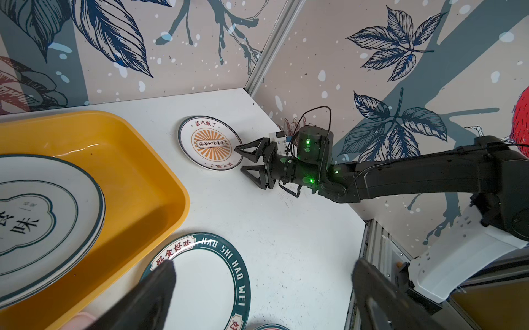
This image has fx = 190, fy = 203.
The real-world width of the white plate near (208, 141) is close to 17.8 centimetres.
